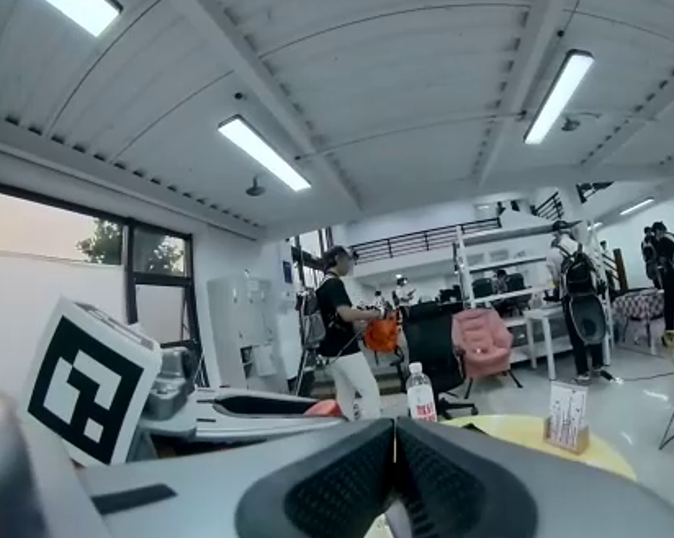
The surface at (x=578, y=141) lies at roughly 2.1 meters from the camera.
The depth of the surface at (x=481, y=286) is 2.7 meters.
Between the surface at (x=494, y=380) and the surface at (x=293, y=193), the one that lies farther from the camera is the surface at (x=293, y=193).
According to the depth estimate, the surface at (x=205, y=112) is 1.9 meters from the camera.
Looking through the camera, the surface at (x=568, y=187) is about 2.7 meters away.
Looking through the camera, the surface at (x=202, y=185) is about 3.0 meters away.
